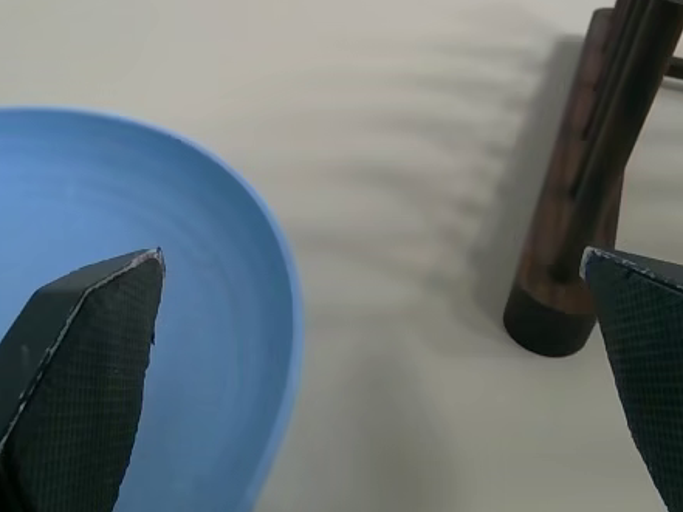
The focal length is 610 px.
Question: The surface at (x=545, y=254) or the surface at (x=618, y=246): which one is farther away from the camera?
Answer: surface at (x=618, y=246)

Question: which is deeper the surface at (x=545, y=336) or the surface at (x=158, y=201)
Answer: surface at (x=158, y=201)

Question: how far away is the surface at (x=138, y=320) from the camera in this shot
Measure in inches. Digits only.
Answer: 3.5

Question: How much distance separates the camera from the surface at (x=468, y=297), in inches? Digits only.
Answer: 7.2

Question: Need depth of the surface at (x=191, y=307) from the camera. Measure in inches. Digits only.
Answer: 6.5

Question: What is the true 3D distance from the surface at (x=138, y=320) to the surface at (x=158, y=201), in inches? Digits only.
Answer: 4.5

